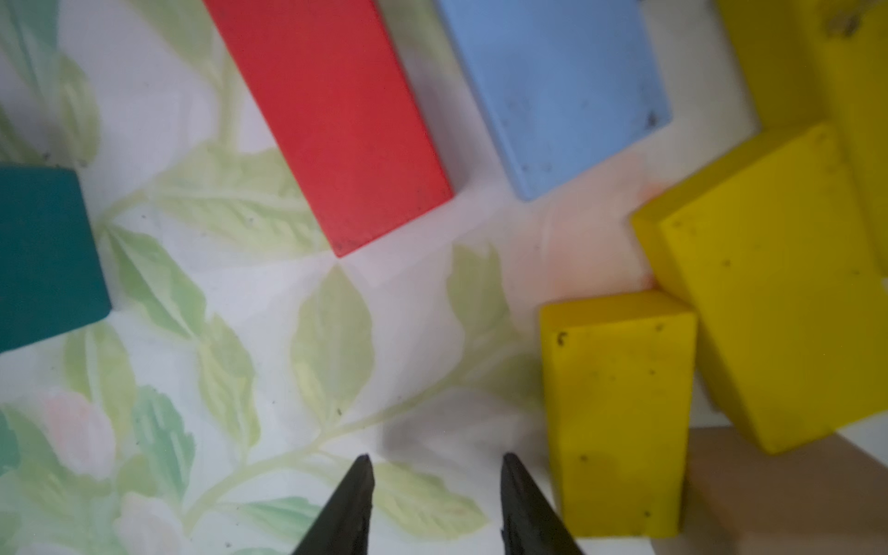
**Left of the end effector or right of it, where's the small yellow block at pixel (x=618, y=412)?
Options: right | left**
right

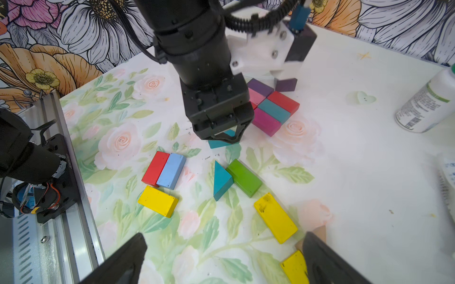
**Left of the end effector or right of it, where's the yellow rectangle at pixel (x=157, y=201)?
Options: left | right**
left

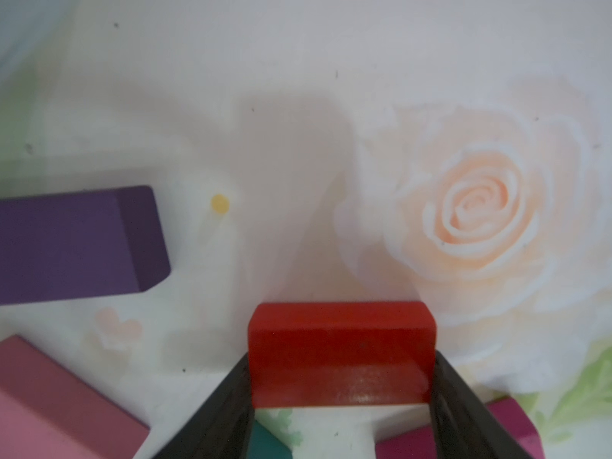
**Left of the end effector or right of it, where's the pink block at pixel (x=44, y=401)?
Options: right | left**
left

